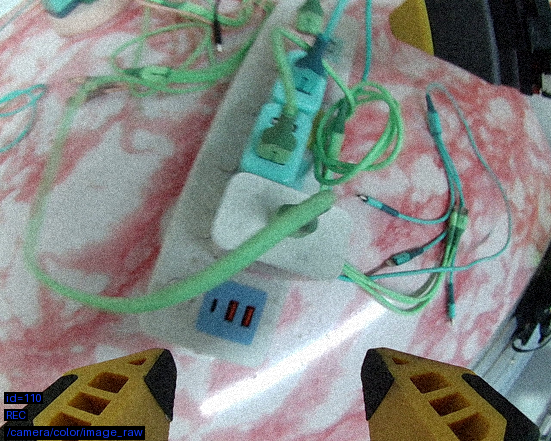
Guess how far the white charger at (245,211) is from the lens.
Approximately 11.0 centimetres

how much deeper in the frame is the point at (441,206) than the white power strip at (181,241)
Approximately 7.3 centimetres

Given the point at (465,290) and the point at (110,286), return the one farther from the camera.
The point at (465,290)

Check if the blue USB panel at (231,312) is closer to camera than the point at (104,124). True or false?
True

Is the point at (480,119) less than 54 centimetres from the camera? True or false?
True

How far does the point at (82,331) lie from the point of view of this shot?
Approximately 16.5 centimetres

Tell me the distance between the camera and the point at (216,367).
Approximately 18.0 centimetres

